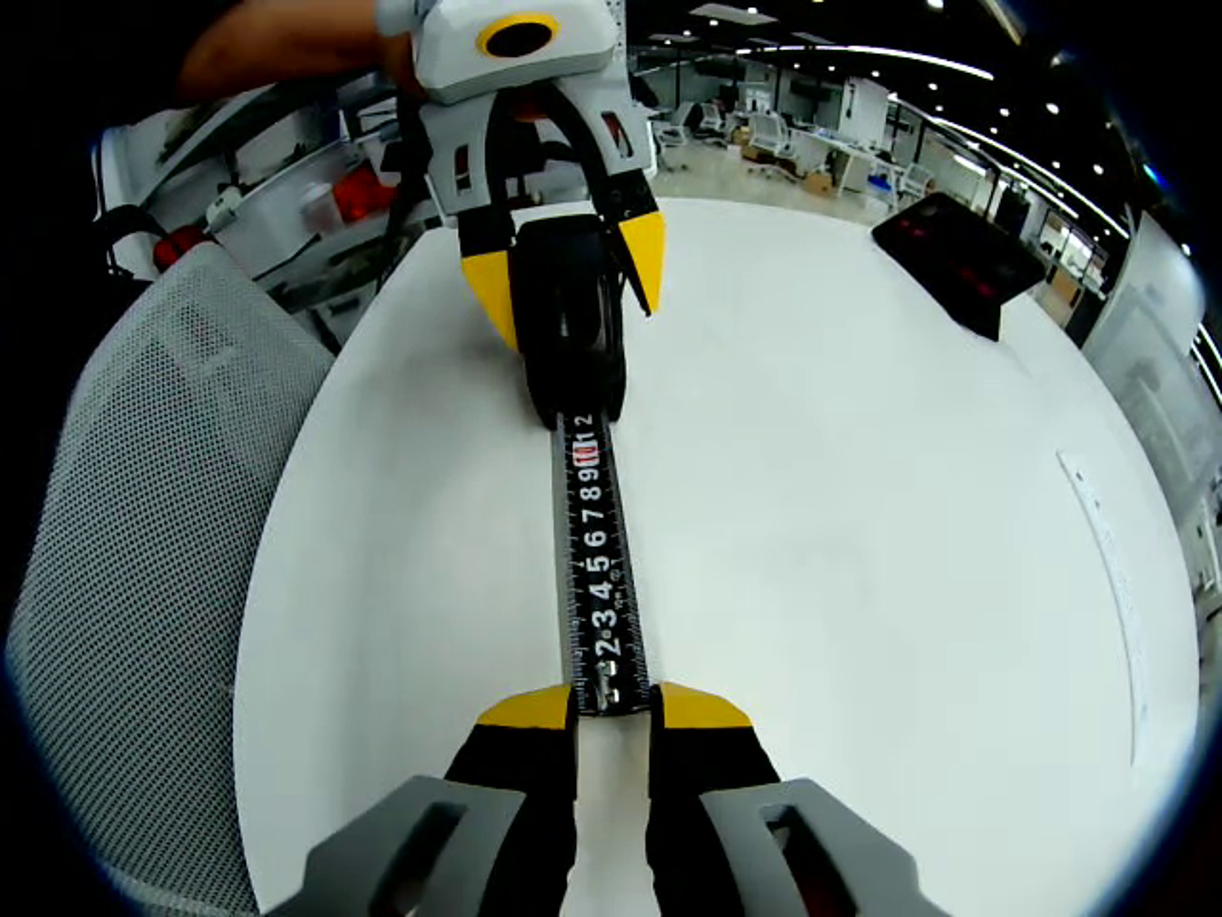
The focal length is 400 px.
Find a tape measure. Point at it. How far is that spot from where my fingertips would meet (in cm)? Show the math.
Where the fingertips would meet: at (627, 670), depth ≈ 12.5 cm
Tape measure: at (608, 673), depth ≈ 11.7 cm
Ahead = object depth − fingertip depth = 11.7 − 12.5 = -0.8 cm
Right of the fingertips ≈ -0.6 cm
Down from the fingertips ≈ -0.3 cm
Distance = √(ahead² + right² + down²) = √((-0.8)² + (-0.6)² + (-0.3)²) = 1.0 cm
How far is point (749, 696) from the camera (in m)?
0.12
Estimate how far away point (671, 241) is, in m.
0.32
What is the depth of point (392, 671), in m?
0.13
